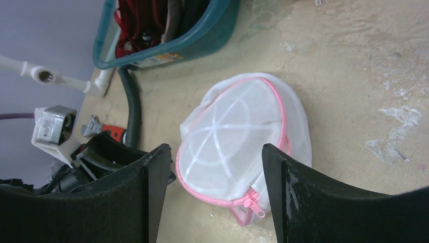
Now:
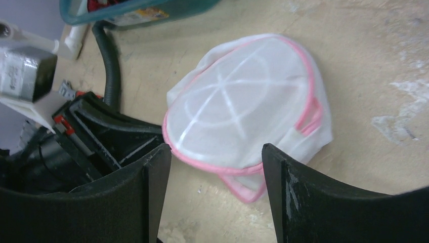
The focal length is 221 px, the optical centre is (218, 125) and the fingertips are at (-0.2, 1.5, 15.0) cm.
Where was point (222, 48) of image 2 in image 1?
[223, 84]
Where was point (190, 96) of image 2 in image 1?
[193, 136]
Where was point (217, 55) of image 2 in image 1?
[218, 91]
